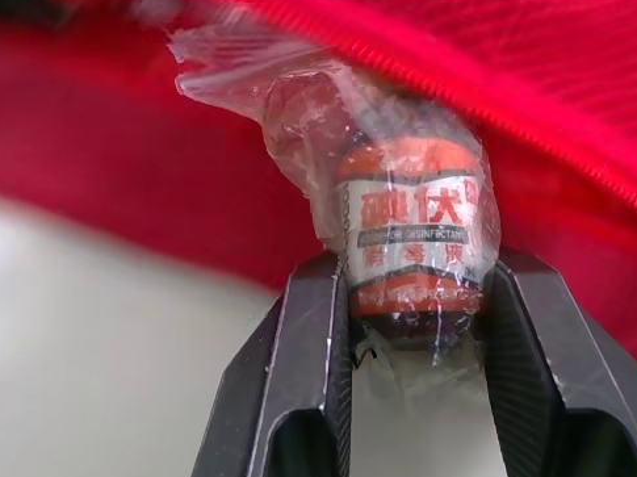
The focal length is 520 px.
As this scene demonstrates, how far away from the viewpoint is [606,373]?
0.058 metres

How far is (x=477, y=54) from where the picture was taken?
0.088m

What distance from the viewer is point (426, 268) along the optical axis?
75mm

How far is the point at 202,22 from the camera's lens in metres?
0.088

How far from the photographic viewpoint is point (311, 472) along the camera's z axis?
6.3 centimetres

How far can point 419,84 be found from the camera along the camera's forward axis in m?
0.082

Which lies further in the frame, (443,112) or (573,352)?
(443,112)

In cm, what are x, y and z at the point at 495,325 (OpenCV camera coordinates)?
(2.6, 1.3, 7.4)

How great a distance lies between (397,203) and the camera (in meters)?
0.076

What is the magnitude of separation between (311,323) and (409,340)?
0.66 inches

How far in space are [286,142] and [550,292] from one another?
0.164 feet

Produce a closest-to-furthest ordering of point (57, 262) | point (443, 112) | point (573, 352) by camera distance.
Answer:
point (573, 352)
point (443, 112)
point (57, 262)

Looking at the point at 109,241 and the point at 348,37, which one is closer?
the point at 348,37

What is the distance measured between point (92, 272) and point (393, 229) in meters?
0.070

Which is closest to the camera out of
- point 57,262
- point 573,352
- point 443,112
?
point 573,352

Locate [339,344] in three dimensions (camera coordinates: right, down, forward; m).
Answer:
(0.003, 0.014, 0.070)

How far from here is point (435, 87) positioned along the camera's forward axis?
0.268 feet

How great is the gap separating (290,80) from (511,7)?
40 mm

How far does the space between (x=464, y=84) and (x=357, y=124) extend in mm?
19

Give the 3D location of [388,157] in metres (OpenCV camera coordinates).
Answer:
(0.011, -0.012, 0.077)

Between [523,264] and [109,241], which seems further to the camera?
[109,241]

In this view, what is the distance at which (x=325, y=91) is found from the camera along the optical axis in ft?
0.283
